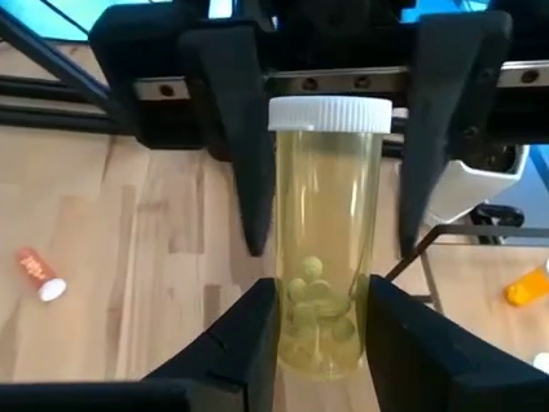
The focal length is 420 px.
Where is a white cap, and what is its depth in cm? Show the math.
Position in the image: (324, 113)
Edges: (270, 112), (392, 115)
Span in pixels = √((392 − 270)² + (115 − 112)²) = 122 px
Actual span ≈ 2.7 cm
Depth = focal length × actual span ÷ span in pixels = 420 × 2.7 ÷ 122 = 9.3 cm
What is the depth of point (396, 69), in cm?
16.5
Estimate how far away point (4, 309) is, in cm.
42.9
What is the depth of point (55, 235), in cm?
48.2
